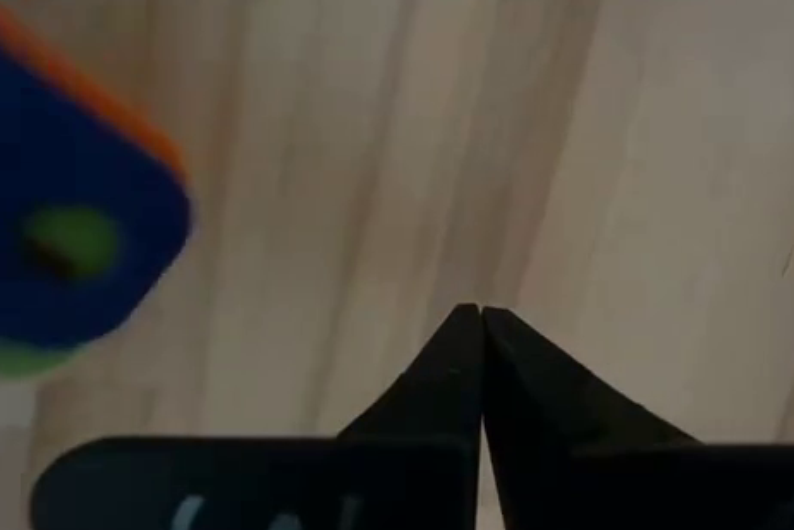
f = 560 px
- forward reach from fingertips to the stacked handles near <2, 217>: 17 mm
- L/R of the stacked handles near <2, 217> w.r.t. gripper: left
